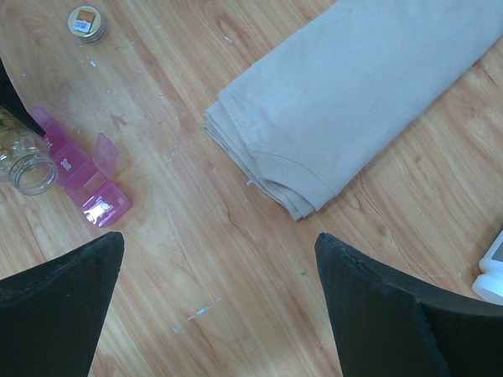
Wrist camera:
tool tip to the bottle near (10, 151) along axis (inches): 5
jaw tip to the white cap near (487, 286) distance (inches): 11
the bottle near (10, 151) lateral offset from jaws (inches): 7 to the left
